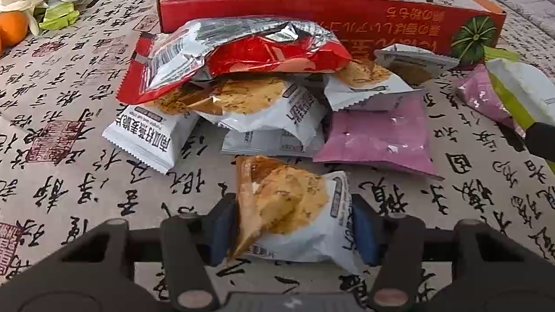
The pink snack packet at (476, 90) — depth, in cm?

26 centimetres.

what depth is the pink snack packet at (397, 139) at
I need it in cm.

20 centimetres.

